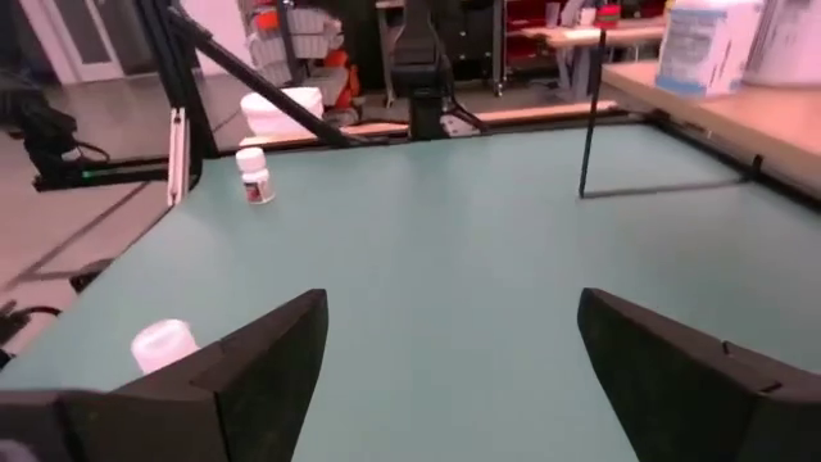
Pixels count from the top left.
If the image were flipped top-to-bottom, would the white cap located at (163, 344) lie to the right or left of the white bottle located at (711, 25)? left
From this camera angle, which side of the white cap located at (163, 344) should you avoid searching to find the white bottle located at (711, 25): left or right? left
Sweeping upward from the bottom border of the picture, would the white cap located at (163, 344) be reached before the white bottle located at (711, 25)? yes
